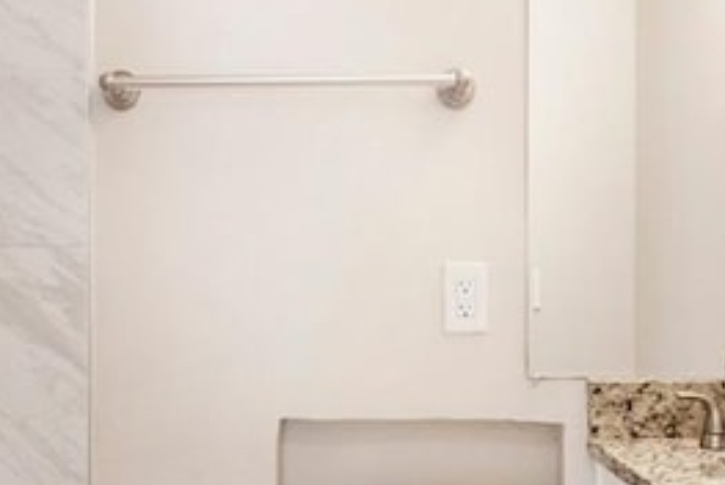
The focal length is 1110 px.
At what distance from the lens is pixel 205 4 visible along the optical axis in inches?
76.2

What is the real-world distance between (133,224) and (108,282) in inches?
4.3

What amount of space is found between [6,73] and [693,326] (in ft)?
4.05

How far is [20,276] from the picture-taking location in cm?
172

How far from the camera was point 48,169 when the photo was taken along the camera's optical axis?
173 centimetres

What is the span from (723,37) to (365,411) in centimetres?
92

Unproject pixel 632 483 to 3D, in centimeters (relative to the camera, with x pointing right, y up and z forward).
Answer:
(40, -36, 167)

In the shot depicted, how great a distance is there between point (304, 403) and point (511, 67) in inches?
27.1

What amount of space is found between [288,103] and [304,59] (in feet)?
0.27

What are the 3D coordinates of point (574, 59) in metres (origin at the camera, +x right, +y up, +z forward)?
(0.37, 0.32, 1.96)

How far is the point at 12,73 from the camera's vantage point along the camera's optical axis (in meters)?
1.73

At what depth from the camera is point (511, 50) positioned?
1.96m

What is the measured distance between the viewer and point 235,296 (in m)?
1.92

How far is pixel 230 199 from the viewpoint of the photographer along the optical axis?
1.92m

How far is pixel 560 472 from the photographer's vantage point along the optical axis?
1960 millimetres

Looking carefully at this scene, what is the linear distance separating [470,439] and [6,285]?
2.74 feet

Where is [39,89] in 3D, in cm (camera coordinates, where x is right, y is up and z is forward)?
(-50, 24, 173)

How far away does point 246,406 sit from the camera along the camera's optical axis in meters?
1.92
